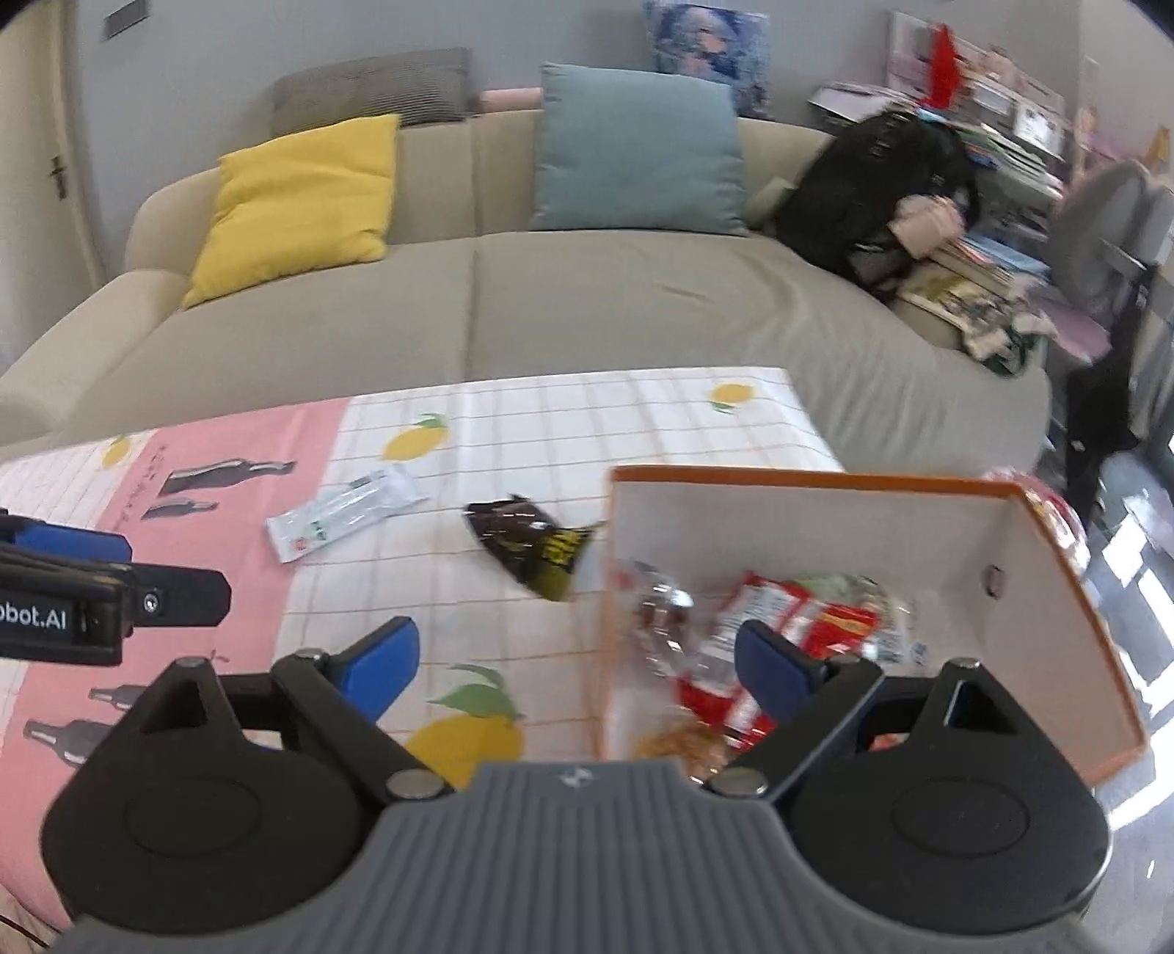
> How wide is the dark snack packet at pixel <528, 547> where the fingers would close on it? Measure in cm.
5.5cm
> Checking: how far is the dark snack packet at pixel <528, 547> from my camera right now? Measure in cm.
39.2cm
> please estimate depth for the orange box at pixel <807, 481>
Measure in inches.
12.0in
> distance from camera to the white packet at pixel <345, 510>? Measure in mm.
434mm
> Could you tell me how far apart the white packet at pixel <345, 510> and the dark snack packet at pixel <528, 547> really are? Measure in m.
0.168m
